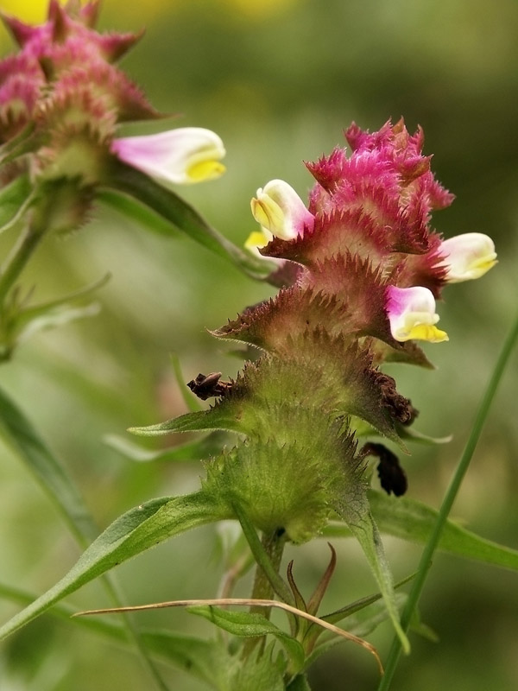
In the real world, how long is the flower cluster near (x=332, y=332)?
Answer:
42 mm.
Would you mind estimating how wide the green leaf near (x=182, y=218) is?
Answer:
4 mm.
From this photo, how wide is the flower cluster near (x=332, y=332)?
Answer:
18 mm.
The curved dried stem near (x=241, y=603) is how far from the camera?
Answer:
128 mm.
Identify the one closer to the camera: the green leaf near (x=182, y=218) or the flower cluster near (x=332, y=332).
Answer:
The flower cluster.
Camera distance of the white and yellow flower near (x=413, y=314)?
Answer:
119 mm.
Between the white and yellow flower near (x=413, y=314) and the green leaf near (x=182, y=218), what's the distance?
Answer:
51 mm.
